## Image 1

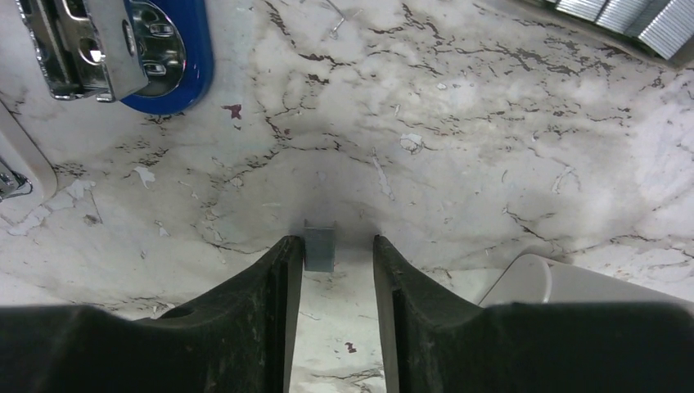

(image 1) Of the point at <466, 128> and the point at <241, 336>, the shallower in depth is the point at <241, 336>.
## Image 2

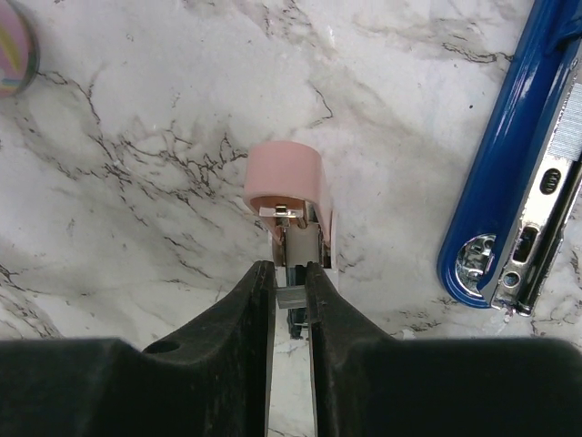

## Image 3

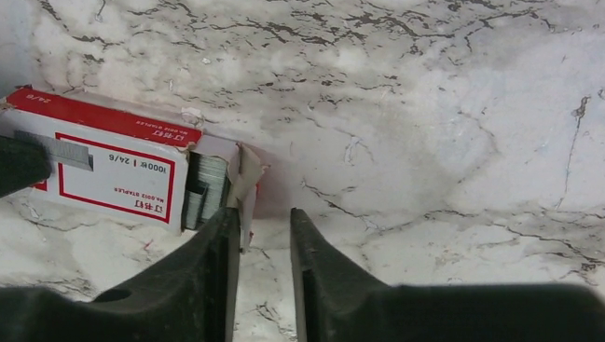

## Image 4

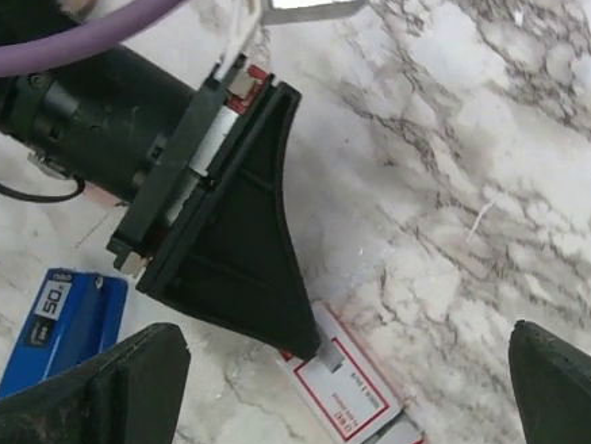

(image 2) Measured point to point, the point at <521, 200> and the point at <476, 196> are 2 centimetres apart.
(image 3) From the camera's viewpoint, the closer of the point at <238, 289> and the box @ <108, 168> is the box @ <108, 168>.
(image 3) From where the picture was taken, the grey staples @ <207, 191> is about 15 centimetres away.
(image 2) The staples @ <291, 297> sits 15 centimetres from the camera.
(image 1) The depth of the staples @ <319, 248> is 15 centimetres.
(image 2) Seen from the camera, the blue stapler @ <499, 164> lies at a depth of 15 centimetres.
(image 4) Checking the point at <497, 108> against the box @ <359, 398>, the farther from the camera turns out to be the point at <497, 108>.
